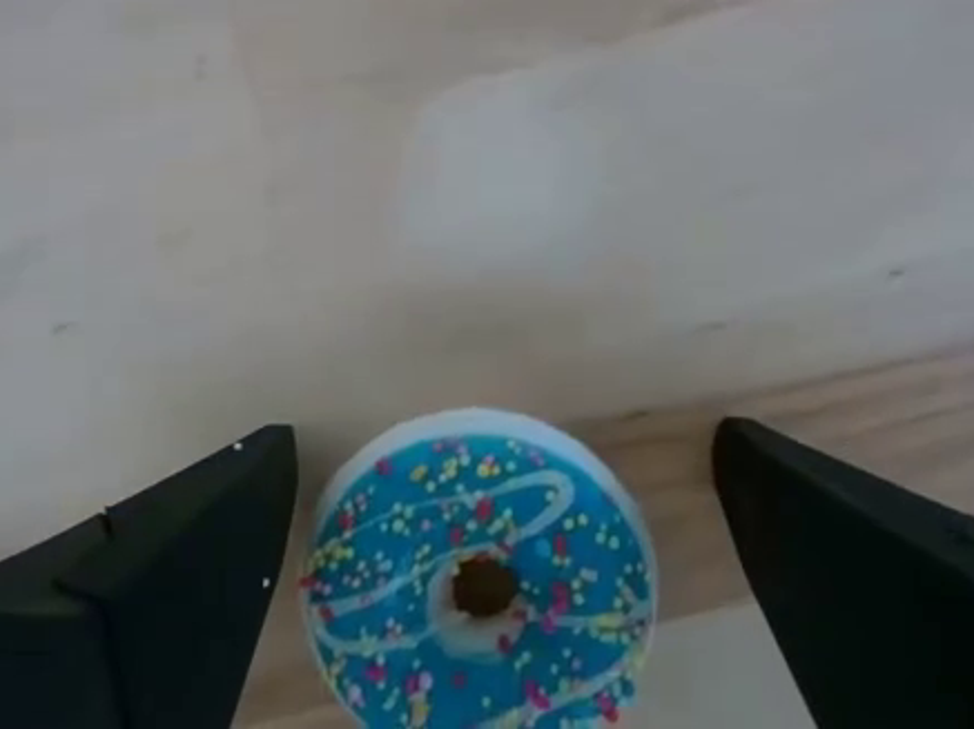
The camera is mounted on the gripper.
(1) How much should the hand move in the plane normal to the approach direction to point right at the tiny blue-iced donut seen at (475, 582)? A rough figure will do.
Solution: 7 mm left; 1 mm down.
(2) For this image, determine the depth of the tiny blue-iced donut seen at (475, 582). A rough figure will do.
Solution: Roughly 85 mm.
